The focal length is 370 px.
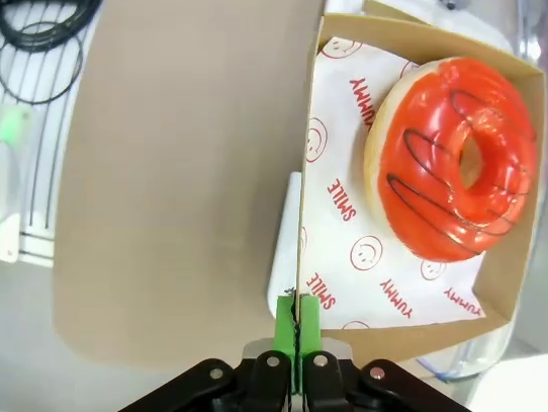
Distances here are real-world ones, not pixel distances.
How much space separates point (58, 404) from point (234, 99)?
1319mm

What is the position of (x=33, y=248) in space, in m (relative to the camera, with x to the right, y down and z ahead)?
(-0.382, 0.063, 0.493)

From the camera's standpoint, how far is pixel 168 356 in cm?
41.5

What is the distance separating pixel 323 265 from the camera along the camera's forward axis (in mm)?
190

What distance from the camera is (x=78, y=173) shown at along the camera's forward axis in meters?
0.368

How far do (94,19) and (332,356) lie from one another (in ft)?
1.866

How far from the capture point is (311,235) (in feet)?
0.615

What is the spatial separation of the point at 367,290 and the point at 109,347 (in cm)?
34.8

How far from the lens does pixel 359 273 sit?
7.67 inches

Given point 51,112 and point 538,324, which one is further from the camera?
point 538,324

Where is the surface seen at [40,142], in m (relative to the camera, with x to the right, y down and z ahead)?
(-0.357, -0.100, 0.478)

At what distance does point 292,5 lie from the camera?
1.285ft

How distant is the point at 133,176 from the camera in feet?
1.252

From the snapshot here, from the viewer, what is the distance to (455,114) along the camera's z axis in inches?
5.96

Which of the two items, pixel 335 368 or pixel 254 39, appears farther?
pixel 254 39

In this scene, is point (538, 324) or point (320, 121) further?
point (538, 324)

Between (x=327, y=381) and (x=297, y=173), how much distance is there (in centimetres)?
31.6

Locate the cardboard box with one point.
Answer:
(421, 334)
